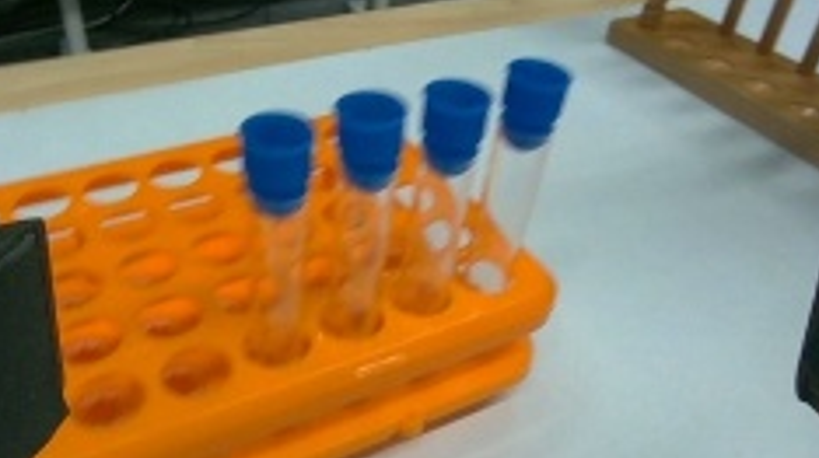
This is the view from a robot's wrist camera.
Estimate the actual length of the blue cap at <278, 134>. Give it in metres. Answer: My estimate is 0.021 metres.
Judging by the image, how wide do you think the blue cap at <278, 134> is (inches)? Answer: About 0.5 inches across.
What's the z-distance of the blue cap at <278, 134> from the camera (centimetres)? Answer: Its depth is about 16.5 centimetres.
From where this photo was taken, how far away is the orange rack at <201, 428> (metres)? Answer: I'd estimate 0.183 metres.
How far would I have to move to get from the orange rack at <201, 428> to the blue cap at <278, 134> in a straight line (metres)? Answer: Estimated: 0.074 metres.
